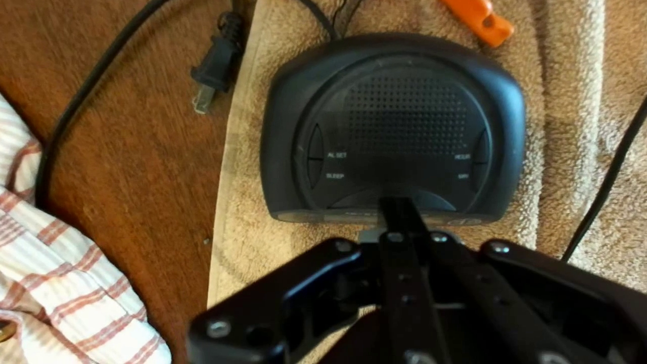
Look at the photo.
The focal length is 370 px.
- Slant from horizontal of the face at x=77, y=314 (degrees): 18
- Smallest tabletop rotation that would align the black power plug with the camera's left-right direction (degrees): 61
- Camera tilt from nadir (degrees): 19
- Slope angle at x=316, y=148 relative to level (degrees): 5
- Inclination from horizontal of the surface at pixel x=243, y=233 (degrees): 4
